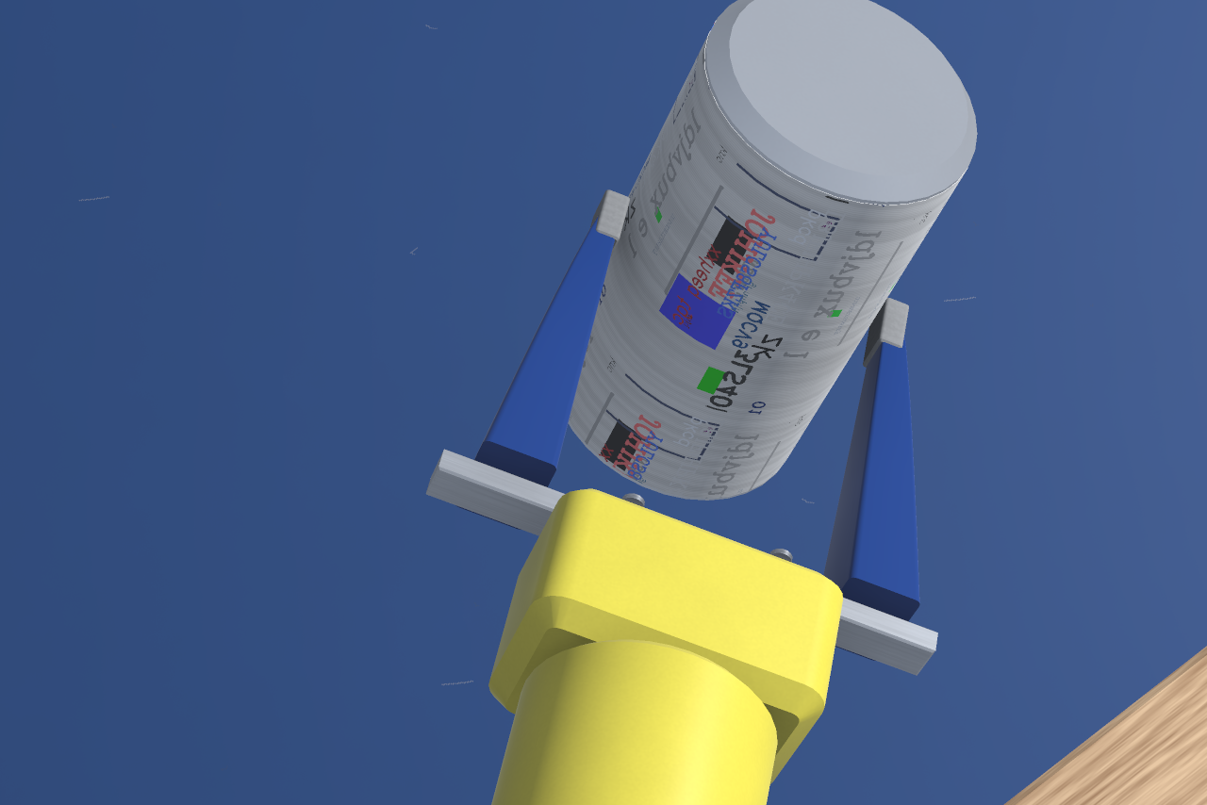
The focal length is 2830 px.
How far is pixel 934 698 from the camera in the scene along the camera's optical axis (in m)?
1.536

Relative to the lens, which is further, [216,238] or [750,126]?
[216,238]

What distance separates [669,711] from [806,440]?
101.8 cm

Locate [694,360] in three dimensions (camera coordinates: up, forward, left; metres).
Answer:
(0.010, 0.667, -0.021)

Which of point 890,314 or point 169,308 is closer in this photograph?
point 890,314

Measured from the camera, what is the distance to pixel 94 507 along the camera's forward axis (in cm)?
158.7

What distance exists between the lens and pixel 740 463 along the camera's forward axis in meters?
0.697

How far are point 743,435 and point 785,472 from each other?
0.883 m

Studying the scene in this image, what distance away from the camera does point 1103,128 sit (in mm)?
1595

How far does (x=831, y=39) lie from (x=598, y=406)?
0.365ft

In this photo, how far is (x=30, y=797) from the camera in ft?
5.106

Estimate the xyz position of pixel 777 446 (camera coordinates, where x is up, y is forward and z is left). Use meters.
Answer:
(-0.011, 0.698, -0.043)

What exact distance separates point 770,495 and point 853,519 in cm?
93.5

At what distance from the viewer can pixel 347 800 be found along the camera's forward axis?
5.069 feet

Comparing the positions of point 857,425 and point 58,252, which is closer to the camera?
point 857,425

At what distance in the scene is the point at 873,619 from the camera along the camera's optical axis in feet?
2.026

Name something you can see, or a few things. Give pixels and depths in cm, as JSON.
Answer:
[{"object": "can", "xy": [766, 238], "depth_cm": 63.4}]

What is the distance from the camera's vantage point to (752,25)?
639mm
